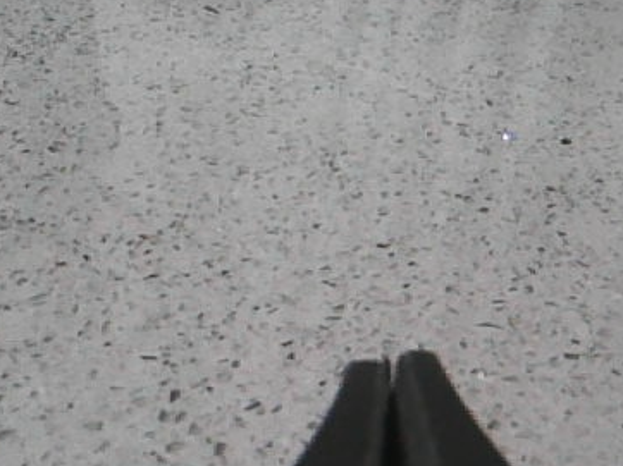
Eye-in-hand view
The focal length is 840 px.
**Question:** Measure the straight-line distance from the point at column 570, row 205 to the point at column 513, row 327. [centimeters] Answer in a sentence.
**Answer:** The point at column 513, row 327 lies at a distance from the point at column 570, row 205 of about 4.9 cm.

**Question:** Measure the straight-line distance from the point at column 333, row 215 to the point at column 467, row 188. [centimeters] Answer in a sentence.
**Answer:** The point at column 467, row 188 lies at a distance from the point at column 333, row 215 of about 3.7 cm.

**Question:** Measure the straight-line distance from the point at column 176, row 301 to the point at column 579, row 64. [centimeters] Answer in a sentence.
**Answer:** The point at column 579, row 64 lies at a distance from the point at column 176, row 301 of about 16.0 cm.

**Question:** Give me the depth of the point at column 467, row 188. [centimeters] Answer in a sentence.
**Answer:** Looking through the camera, the point at column 467, row 188 is about 21.4 cm away.

